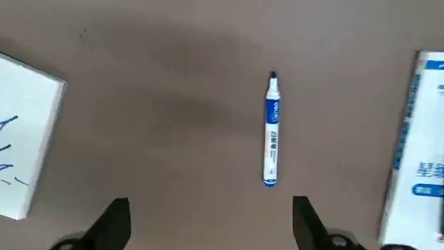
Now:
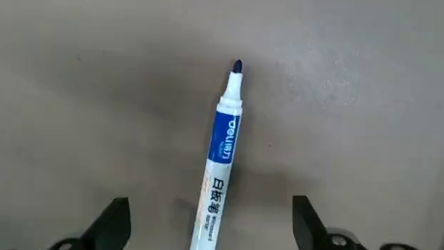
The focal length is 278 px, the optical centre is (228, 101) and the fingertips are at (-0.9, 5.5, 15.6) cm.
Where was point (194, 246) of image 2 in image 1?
[267, 166]
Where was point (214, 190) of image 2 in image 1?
[272, 138]
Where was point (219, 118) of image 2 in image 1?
[269, 102]
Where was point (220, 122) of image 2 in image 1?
[269, 103]
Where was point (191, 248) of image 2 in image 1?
[265, 167]
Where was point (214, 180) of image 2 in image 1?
[271, 132]
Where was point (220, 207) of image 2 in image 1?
[276, 146]
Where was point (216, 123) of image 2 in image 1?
[266, 105]
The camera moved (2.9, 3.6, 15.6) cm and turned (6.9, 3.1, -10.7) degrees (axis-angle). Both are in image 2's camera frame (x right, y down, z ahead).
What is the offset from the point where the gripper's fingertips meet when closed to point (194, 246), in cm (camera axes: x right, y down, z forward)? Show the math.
In image 1: (267, 166)
Lens distortion: small
Without the rotation = (267, 166) rotated by (-6.9, -3.1, 10.7) degrees = (237, 207)
Disparity in x = 237 − 194 = 43 px
Pixels from centre = 237 − 228 = 9 px
Depth = (focal length × move right − pixels from centre × move ahead) ÷ disparity = (278 × 2.9 − 9 × 15.6) ÷ 43 = (806.2 − 140.4) ÷ 43 = 665.8 ÷ 43 = 15.5 cm
Right of the camera = (x − centre x) × depth ÷ focal length = (194 − 228) × 15.5 ÷ 278 = -1.9 cm
Down from the camera = (y − centre y) × depth ÷ focal length = (246 − 101) × 15.5 ÷ 278 = 8.1 cm
From the fingertips = (right, down, depth) − fingertips = (-1.9, 8.1, 15.5) − (-0.9, 5.5, 15.6) = (-1.0, 2.6, -0.1) cm
Would closing now pinch that exact spot? no
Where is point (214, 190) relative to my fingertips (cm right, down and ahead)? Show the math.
In image 1: (272, 138)
Lens distortion: small
Without the rotation = (272, 138) rotated by (-6.9, -3.1, 10.7) degrees = (247, 179)
Disparity in x = 247 − 214 = 33 px
Pixels from centre = 247 − 228 = 19 px
Depth = (focal length × move right − pixels from centre × move ahead) ÷ disparity = (278 × 2.9 − 19 × 15.6) ÷ 33 = (806.2 − 296.4) ÷ 33 = 509.8 ÷ 33 = 15.4 cm
Right of the camera = (x − centre x) × depth ÷ focal length = (214 − 228) × 15.4 ÷ 278 = -0.8 cm
Down from the camera = (y − centre y) × depth ÷ focal length = (190 − 101) × 15.4 ÷ 278 = 4.9 cm
From the fingertips = (right, down, depth) − fingertips = (-0.8, 4.9, 15.4) − (-0.9, 5.5, 15.6) = (0.1, -0.6, -0.2) cm
Would closing now pinch that exact spot? yes
